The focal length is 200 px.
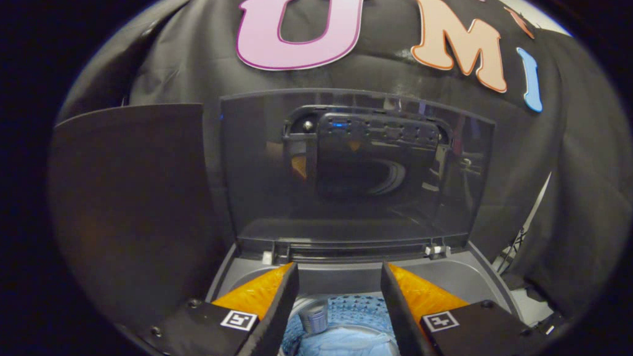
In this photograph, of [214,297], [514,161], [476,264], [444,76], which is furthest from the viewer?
[514,161]

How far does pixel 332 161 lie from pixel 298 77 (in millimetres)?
264

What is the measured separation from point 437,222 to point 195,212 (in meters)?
0.32

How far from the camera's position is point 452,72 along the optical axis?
317mm

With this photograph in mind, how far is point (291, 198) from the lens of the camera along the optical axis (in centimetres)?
24.1

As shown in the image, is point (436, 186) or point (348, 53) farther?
point (348, 53)

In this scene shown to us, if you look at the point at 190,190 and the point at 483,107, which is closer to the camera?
the point at 190,190

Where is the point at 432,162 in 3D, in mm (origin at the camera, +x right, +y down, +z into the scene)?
(136, -23, 210)

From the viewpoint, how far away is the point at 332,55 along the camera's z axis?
13.18 inches

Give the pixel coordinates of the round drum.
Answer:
(348, 311)

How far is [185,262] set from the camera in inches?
6.89

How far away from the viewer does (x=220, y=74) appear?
0.36m

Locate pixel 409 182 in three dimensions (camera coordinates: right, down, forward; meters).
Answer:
(0.110, 0.004, 0.221)

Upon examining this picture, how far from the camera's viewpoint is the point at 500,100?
1.065ft

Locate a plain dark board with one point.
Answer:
(132, 206)

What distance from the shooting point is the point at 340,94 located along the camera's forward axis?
0.20 meters

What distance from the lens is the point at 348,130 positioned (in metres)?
0.20

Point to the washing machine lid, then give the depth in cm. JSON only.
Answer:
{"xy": [354, 169], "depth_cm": 22.0}

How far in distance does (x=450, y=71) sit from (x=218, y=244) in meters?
0.58

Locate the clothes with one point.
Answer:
(345, 354)

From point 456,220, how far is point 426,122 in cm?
17.0
